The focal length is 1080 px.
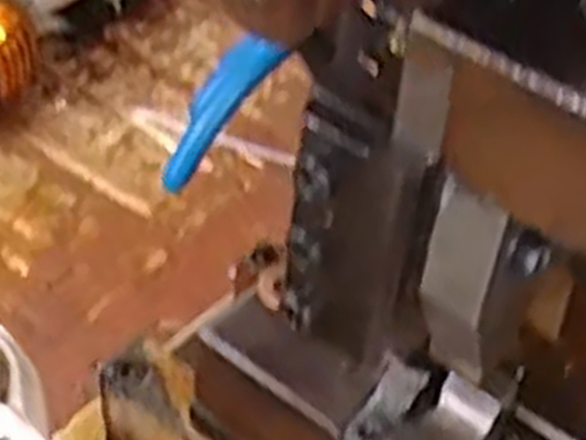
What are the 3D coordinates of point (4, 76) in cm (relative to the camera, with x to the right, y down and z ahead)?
(-14.4, -7.1, 54.9)

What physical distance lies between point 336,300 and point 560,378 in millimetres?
91

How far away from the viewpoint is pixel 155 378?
0.34m

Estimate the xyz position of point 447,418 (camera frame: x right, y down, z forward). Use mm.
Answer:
(42, 53, 285)

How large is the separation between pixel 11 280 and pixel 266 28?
0.24 metres

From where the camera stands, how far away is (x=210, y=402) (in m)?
0.31

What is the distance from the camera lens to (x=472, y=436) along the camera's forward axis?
28.2 centimetres

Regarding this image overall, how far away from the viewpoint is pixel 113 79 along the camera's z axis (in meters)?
0.59

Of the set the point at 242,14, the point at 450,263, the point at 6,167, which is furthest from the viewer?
the point at 6,167

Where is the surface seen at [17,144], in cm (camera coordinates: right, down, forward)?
(-13.7, -3.7, 54.3)

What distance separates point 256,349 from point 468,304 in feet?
0.31

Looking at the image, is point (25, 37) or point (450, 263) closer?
point (450, 263)

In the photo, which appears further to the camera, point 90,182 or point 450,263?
point 90,182

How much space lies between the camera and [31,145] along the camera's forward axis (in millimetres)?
544

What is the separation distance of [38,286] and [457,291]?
0.30m

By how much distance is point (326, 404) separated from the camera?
285mm

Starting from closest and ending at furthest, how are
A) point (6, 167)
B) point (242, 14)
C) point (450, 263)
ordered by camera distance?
point (450, 263) → point (242, 14) → point (6, 167)

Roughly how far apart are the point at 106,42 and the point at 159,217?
14.1cm

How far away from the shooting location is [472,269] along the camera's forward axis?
21.6cm

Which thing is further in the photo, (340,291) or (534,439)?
(534,439)

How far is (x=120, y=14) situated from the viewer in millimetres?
629

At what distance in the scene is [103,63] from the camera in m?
0.60
